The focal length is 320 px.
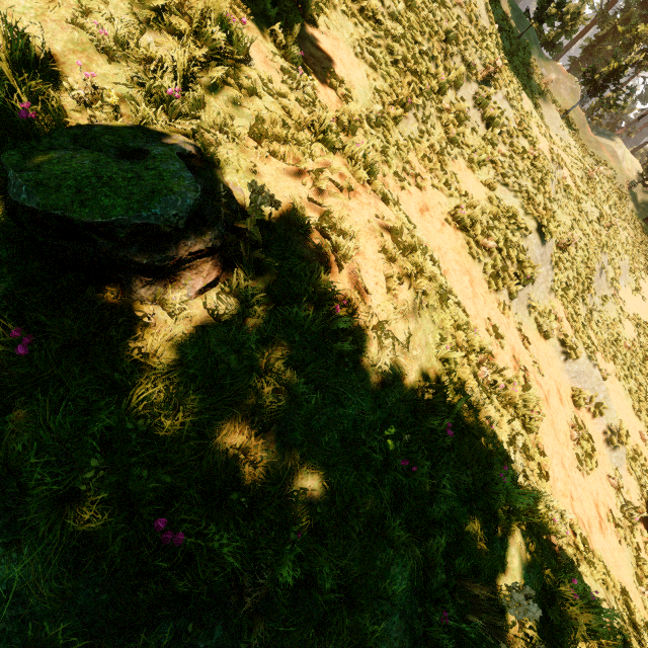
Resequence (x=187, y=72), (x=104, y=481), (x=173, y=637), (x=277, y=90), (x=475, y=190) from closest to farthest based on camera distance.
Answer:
(x=104, y=481) < (x=173, y=637) < (x=187, y=72) < (x=277, y=90) < (x=475, y=190)

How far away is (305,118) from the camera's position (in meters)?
4.00

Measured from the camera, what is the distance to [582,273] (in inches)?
560

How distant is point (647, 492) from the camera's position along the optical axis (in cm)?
1141

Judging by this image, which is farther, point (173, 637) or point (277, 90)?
point (277, 90)

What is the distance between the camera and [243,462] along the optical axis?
216 centimetres

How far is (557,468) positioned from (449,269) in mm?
5026

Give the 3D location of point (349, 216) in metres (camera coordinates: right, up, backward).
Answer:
(0.27, 1.13, -3.39)

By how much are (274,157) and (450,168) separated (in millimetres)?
7492

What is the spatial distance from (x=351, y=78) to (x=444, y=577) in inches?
345

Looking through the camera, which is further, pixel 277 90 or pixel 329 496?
pixel 277 90

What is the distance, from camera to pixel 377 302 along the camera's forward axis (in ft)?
10.3

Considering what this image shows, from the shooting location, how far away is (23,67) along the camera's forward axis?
97.1 inches

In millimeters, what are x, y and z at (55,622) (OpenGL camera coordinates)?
(-1352, -1500, -1630)

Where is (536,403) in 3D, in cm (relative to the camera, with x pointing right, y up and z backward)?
(495, -186, -757)

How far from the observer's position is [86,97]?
106 inches

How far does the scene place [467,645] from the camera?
2896mm

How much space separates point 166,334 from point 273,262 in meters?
1.04

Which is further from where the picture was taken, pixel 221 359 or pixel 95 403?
pixel 221 359

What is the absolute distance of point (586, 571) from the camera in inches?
222

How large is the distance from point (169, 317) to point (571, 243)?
697 inches

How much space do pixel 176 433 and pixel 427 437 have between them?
2156mm

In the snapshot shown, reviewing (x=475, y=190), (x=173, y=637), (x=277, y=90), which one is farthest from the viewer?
(x=475, y=190)
